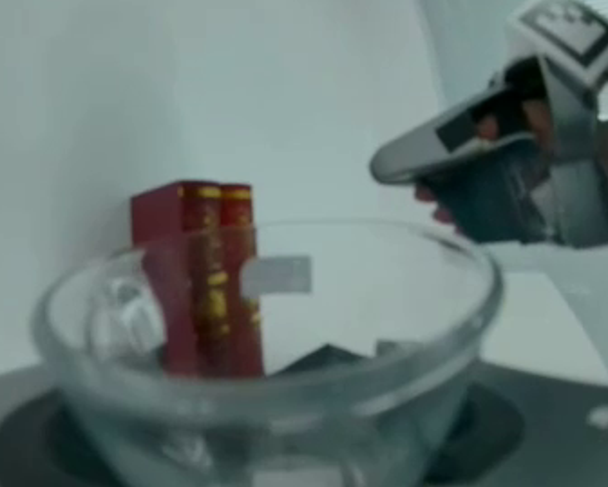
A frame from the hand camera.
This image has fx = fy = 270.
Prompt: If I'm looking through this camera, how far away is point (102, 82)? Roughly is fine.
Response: The z-distance from the camera to point (102, 82) is 28 cm.

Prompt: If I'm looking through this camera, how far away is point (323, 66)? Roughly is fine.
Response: The z-distance from the camera to point (323, 66) is 72 cm.

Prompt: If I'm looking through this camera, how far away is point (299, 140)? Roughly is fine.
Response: The z-distance from the camera to point (299, 140) is 63 cm.

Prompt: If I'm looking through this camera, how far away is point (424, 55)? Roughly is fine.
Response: The z-distance from the camera to point (424, 55) is 93 cm.

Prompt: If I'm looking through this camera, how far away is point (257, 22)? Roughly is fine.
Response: The z-distance from the camera to point (257, 22) is 51 cm.

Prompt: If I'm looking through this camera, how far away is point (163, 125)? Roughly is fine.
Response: The z-distance from the camera to point (163, 125) is 37 cm.

